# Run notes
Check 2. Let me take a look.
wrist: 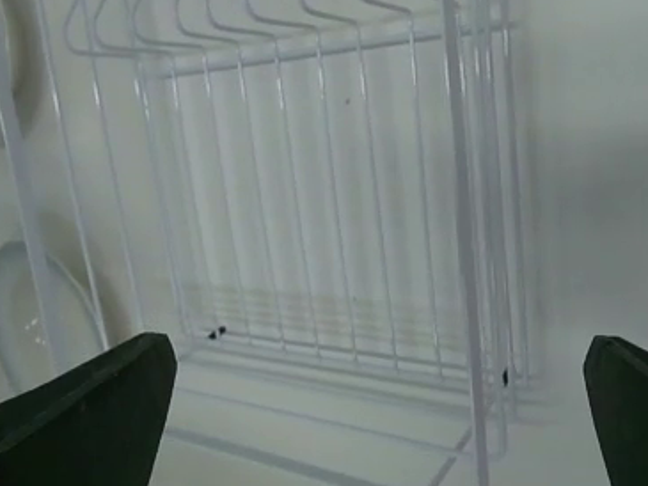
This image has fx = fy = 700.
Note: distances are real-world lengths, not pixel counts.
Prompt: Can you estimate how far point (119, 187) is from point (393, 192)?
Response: 25.5 centimeters

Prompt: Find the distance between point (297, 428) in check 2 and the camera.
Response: 51.0 centimeters

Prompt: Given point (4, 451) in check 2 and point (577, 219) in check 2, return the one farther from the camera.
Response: Point (577, 219) in check 2

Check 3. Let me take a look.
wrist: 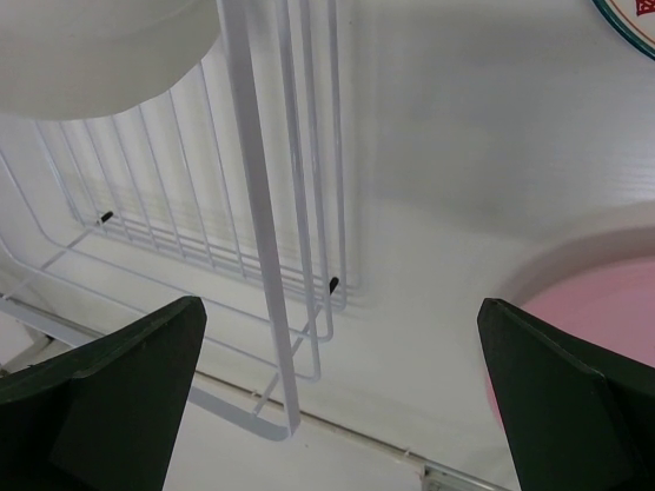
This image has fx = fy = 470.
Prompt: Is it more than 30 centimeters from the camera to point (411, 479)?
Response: Yes

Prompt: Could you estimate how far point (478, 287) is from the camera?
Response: 27.2 centimeters

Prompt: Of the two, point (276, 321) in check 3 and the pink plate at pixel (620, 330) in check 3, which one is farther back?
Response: The pink plate at pixel (620, 330) in check 3

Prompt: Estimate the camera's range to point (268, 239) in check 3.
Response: 17.8 centimeters

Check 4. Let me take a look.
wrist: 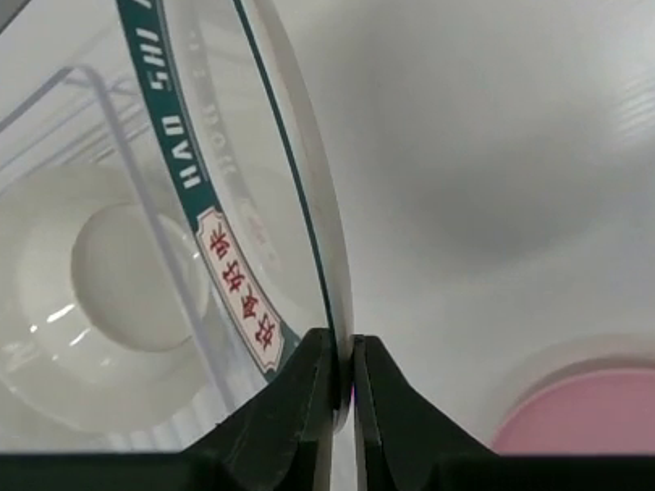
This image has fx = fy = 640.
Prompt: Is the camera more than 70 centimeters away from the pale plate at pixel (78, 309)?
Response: No

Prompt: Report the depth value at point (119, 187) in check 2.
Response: 56.7 centimeters

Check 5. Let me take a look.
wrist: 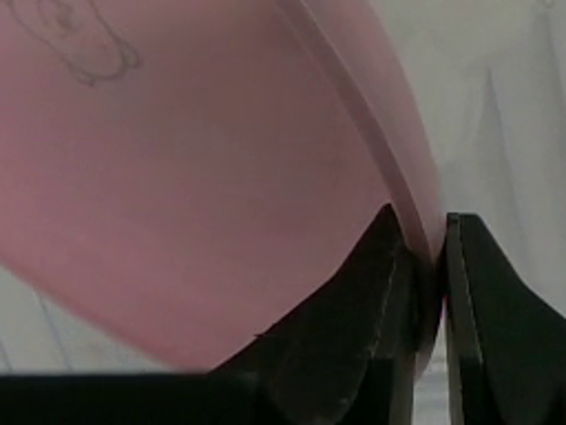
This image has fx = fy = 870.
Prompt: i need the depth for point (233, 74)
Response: 16.6 centimeters

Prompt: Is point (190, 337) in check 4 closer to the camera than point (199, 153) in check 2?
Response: Yes

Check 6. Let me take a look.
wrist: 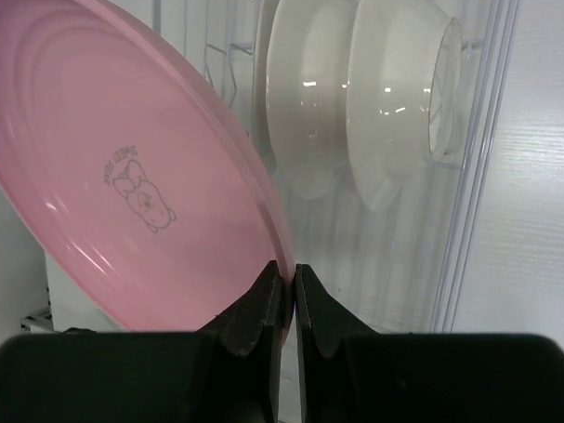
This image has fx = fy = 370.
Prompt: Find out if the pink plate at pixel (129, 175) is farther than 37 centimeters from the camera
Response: No

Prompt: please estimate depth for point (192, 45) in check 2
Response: 47.8 centimeters

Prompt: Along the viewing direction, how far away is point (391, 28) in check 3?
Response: 21.6 centimeters

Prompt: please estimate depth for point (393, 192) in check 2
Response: 41.0 centimeters

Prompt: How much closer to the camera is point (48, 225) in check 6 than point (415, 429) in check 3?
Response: 15.0 centimeters

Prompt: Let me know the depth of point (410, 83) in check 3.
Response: 22.6 centimeters

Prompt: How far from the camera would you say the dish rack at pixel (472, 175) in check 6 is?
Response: 34.4 centimeters

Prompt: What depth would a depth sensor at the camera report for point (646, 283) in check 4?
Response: 34.9 centimeters

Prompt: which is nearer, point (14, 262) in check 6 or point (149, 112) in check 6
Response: Point (149, 112) in check 6

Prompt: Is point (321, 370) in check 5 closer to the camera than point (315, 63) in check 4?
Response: Yes

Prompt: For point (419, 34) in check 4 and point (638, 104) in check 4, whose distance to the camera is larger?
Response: Point (419, 34) in check 4

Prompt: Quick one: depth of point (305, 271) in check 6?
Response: 12.7 centimeters

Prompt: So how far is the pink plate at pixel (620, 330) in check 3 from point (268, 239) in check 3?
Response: 19.2 centimeters

